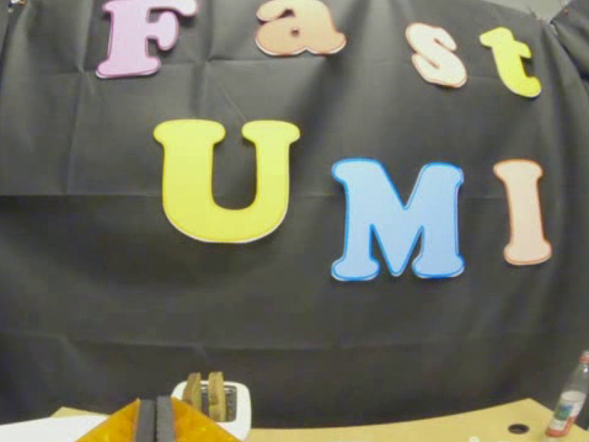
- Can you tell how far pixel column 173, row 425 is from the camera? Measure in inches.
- I'd say 4.7 in.
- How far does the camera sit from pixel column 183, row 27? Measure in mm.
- About 1018 mm from the camera.
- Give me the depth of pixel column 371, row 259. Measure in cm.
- The camera is 93.4 cm from pixel column 371, row 259.
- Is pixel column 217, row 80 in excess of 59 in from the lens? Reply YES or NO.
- NO
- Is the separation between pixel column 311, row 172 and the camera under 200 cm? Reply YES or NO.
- YES
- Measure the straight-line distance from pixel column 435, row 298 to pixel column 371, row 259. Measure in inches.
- Roughly 8.0 in in a straight line.
